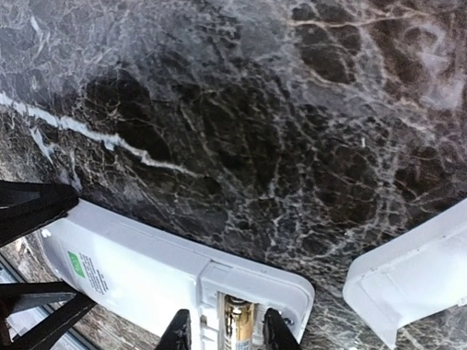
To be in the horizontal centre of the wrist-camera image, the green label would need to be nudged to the right.
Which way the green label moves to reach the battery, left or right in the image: right.
